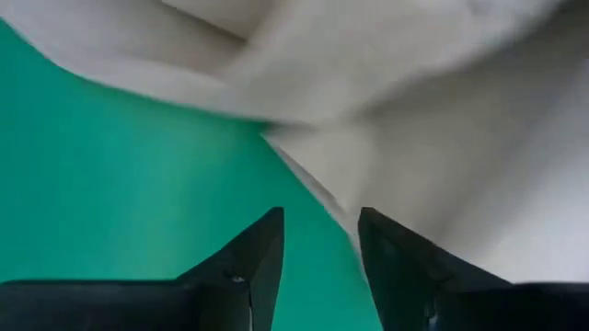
Is the separation between point (415,265) and the camera under 13cm? Reply YES or NO.
YES

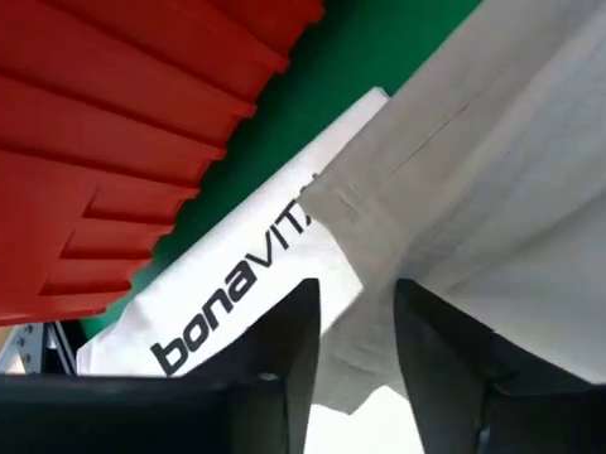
Is the separation between point (494,346) and the camera under 10cm? Reply YES or NO.
YES

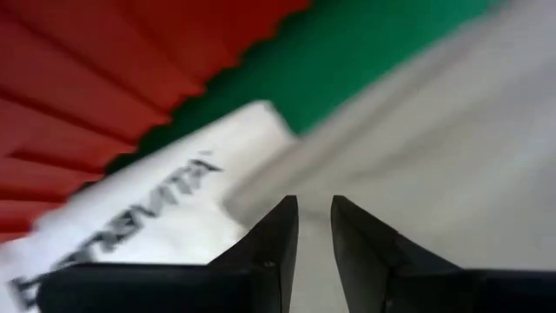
Is the separation between point (291,268) and the camera under 5.9cm? Reply YES or NO.
NO

